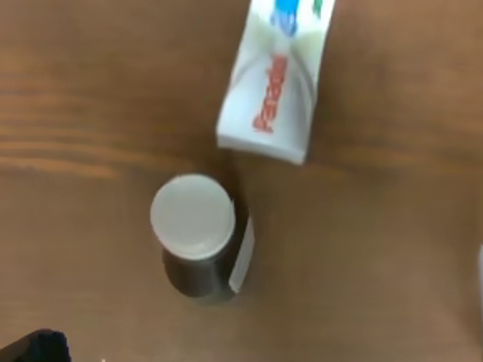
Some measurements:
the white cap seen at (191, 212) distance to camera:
0.199 meters
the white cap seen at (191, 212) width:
0.030 meters
